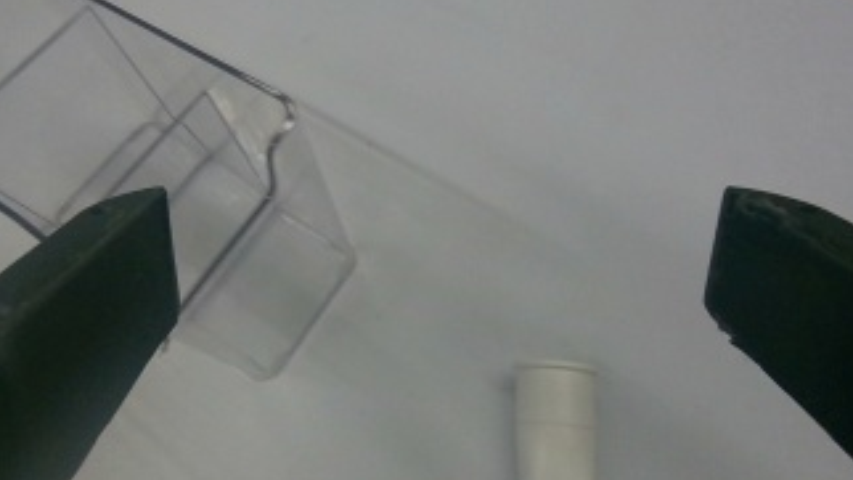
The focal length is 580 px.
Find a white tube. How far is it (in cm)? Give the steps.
Position in the image: (557, 420)
Endpoints: (517, 426), (594, 426)
Apparent span = 594 - 517 = 77 px
Real span ≈ 2.5 cm
Depth = focal length * real span / apparent span = 580 * 2.5 / 77 = 18.8 cm
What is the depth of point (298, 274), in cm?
22.7
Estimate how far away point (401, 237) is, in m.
0.231
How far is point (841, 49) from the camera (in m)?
0.251
